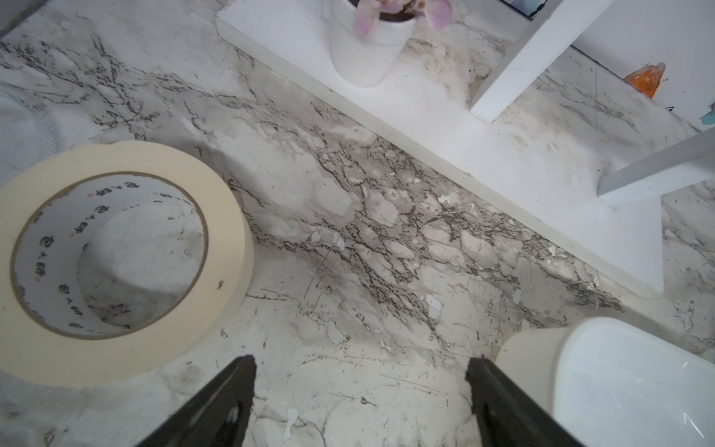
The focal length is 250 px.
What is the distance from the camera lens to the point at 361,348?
6.92 inches

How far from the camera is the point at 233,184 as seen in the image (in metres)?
0.184

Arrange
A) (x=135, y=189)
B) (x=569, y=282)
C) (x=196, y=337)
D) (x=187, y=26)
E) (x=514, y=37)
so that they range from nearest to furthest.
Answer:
(x=196, y=337)
(x=135, y=189)
(x=187, y=26)
(x=569, y=282)
(x=514, y=37)

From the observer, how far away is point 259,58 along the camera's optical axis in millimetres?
214

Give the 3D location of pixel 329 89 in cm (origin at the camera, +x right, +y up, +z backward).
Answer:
(-2.7, 10.8, -21.0)

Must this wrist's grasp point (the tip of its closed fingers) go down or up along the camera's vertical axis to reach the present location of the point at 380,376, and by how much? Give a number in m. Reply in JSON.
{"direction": "down", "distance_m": 0.046}

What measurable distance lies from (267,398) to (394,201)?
0.159 m

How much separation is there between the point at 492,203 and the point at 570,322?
0.121 meters

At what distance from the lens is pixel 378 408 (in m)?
0.168

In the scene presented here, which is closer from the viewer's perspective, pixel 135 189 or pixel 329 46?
pixel 135 189

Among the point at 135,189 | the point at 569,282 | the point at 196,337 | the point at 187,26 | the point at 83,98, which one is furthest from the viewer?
the point at 569,282

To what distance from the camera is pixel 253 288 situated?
16.9 cm

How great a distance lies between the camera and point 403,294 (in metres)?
0.194

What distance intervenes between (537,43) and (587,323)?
0.589 ft

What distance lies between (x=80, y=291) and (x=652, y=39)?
65.6cm

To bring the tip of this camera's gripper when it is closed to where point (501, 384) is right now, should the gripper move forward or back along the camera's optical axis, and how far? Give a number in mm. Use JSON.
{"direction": "back", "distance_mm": 20}

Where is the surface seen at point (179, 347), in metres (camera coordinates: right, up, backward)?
(-0.089, -0.055, -0.123)

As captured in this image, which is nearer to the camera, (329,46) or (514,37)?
(329,46)

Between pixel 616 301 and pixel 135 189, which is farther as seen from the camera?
pixel 616 301

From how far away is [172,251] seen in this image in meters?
0.164

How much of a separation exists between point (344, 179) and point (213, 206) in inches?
3.91

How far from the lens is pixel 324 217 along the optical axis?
194 mm

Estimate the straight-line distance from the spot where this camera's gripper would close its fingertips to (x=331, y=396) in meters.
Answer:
0.088

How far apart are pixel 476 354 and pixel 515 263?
0.086m

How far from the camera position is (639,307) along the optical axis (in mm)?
252

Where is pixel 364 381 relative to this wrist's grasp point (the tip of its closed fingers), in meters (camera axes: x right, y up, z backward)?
(0.002, -0.047, -0.075)

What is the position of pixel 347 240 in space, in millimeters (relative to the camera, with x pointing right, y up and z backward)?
(-11, -10, -194)
